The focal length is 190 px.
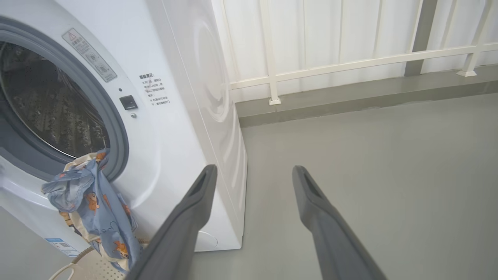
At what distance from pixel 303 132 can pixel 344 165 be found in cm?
31.9

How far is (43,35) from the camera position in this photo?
0.256 m

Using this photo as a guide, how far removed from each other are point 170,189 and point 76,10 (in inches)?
12.19

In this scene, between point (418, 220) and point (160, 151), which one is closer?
point (160, 151)

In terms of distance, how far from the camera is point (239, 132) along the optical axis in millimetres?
778

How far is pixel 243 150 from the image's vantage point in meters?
0.806

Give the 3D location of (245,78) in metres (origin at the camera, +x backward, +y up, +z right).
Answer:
(-1.172, 0.476, -0.015)

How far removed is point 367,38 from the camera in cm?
102.8

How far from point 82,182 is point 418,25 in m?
1.575

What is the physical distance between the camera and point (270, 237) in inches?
22.20

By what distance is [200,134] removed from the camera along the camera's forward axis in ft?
1.118

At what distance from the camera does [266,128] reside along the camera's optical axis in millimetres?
1144

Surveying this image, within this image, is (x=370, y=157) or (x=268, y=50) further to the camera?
(x=268, y=50)

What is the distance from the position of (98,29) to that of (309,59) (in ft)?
3.606

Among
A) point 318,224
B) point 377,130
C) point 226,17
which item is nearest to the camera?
point 318,224

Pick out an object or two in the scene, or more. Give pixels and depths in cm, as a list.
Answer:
- raised kerb [351,101]: 104.7 cm
- white railing [351,62]: 109.7 cm

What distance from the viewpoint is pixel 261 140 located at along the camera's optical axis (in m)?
1.038

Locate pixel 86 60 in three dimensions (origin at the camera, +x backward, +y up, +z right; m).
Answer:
(-0.275, 0.142, -0.241)
